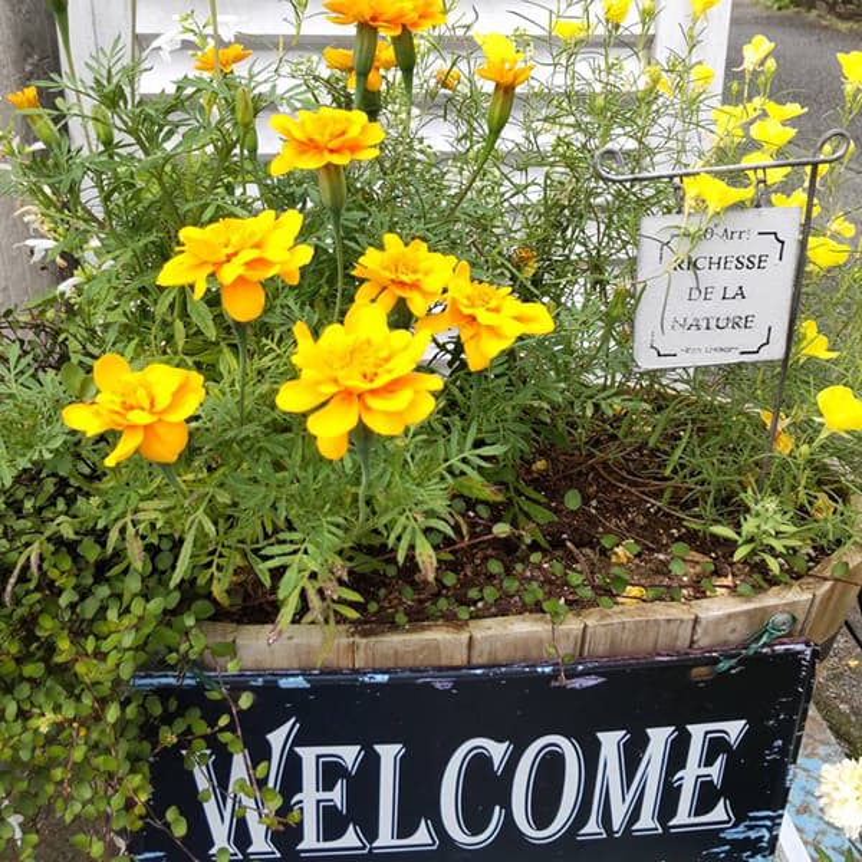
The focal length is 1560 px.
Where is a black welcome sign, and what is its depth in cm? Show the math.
Location: (504, 765)
Edge pixels: (154, 776), (798, 742)
Span in the image = √((798 − 154)² + (776 − 742)²) = 645 px
Physical span ≈ 33.1 cm
Depth = focal length × physical span / span in the image = 1560 × 33.1 / 645 = 80.1 cm
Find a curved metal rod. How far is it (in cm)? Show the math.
Location: (726, 170)
Edge pixels: (596, 173), (846, 153)
Span in the image = √((846 − 596)² + (173 − 153)²) = 251 px
Physical span ≈ 12.4 cm
Depth = focal length × physical span / span in the image = 1560 × 12.4 / 251 = 77.1 cm
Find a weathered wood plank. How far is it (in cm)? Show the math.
Location: (286, 647)
Edge pixels: (207, 637), (352, 652)
Span in the image = √((352 − 207)² + (652 − 637)²) = 146 px
Physical span ≈ 7.2 cm
Depth = focal length × physical span / span in the image = 1560 × 7.2 / 146 = 76.9 cm
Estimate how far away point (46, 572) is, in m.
0.786
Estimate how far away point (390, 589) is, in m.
0.811
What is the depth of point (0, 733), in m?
0.728
